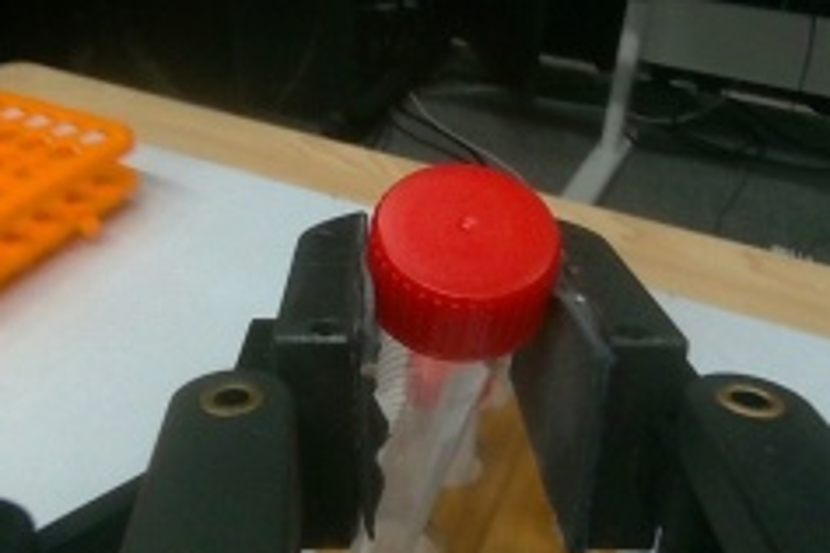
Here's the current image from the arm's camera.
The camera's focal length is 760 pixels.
width (the red cap): 21 mm
